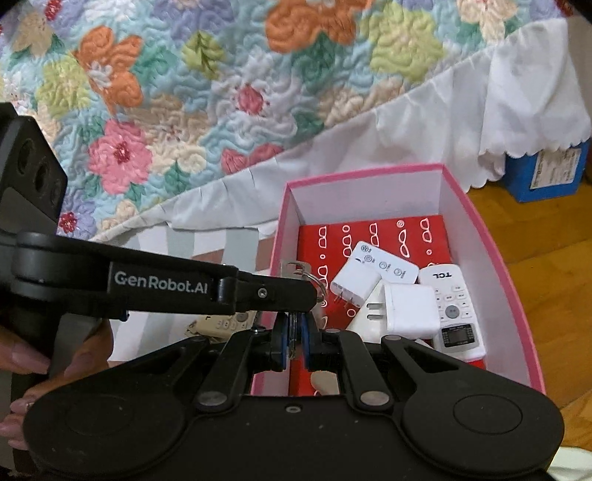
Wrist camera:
**Question:** How far is the white TCL remote at (456, 315) from where the picture was taken? Tell me briefly.
**Answer:** Somewhere near 246 mm.

**Question:** How far is the pink box at (491, 259) from where the picture was taken? Tell me briefly.
**Answer:** Somewhere near 199 mm.

**Question:** How far is the floral quilt at (221, 92) from where the picture was taken? Tell me briefly.
**Answer:** Somewhere near 315 mm.

**Question:** How far is the point at (233, 293) from where the picture was taken? Tell me briefly.
**Answer:** Somewhere near 102 mm.

